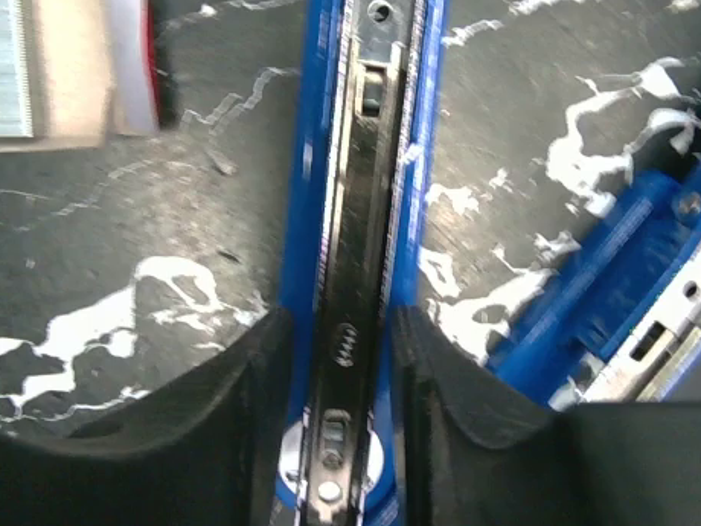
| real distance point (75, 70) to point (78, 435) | 0.10 metres |
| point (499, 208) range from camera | 0.16 metres |
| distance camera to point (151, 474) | 0.05 metres |
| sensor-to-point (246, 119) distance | 0.15 metres |
